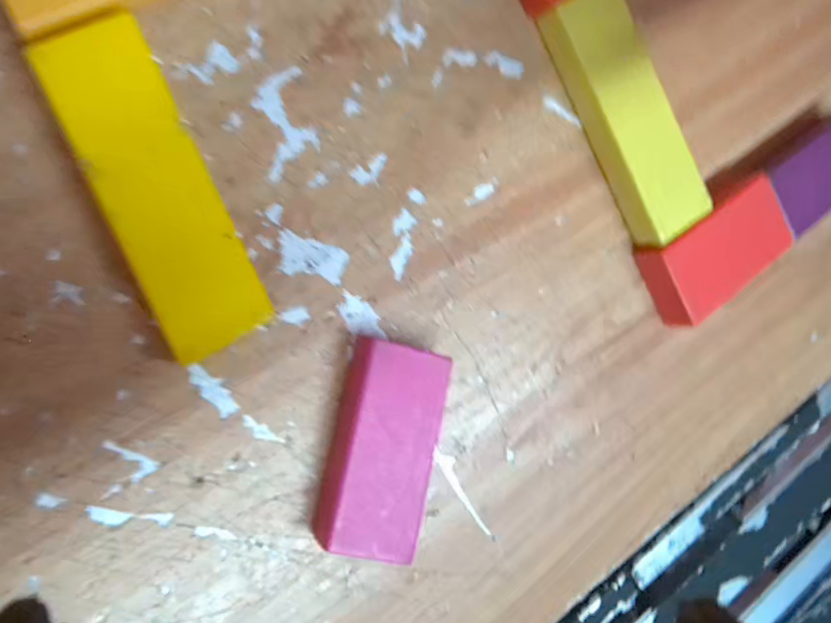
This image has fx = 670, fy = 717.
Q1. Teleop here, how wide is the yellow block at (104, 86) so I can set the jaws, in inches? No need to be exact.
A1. Approximately 1 inch.

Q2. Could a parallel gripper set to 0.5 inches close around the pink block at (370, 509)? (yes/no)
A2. no

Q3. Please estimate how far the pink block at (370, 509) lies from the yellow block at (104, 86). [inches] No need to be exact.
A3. My estimate is 5 inches.

